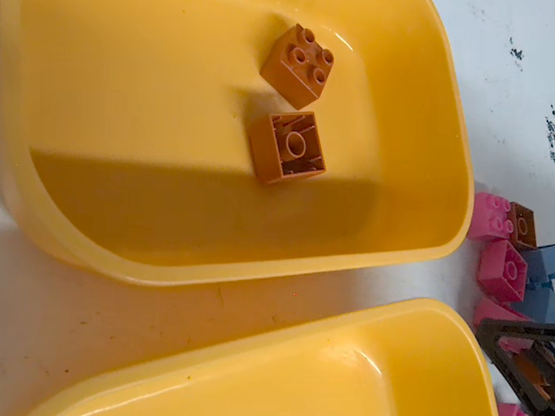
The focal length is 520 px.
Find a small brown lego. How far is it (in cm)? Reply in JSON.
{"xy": [300, 62], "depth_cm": 29.0}
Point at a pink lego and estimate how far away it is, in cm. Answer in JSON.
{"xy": [501, 265], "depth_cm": 38.8}
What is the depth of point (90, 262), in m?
0.152
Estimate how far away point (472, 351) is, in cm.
26.4
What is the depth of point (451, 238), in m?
0.278
